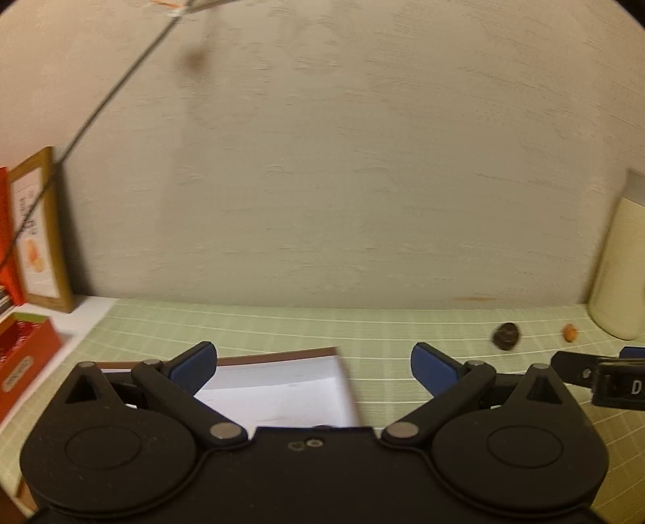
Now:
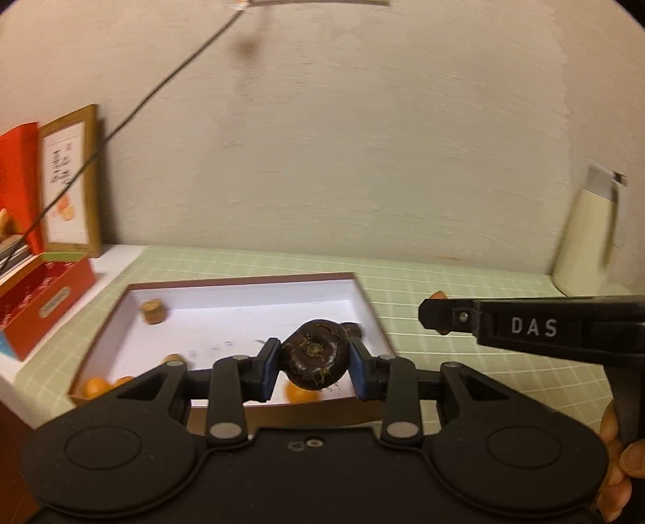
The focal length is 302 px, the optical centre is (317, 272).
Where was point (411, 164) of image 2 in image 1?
[412, 185]
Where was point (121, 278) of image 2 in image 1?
[86, 343]
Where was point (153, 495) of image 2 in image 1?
on the gripper
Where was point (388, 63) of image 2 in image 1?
[370, 57]
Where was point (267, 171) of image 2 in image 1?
[233, 210]
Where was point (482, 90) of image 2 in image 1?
[494, 81]
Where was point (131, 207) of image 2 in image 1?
[98, 256]
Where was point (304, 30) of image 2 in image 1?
[261, 28]
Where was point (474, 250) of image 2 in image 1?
[496, 285]
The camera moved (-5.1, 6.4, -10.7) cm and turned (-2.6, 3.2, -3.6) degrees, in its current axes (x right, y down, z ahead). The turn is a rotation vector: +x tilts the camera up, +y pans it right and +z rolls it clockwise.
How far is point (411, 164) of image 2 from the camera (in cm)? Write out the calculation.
In image 1: (412, 185)
Lens distortion: too large to triangulate
Depth by eye ≈ 49.3 cm
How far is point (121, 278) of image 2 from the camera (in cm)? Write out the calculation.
In image 1: (86, 343)
Lens distortion: too large to triangulate
Depth by eye ≈ 47.0 cm
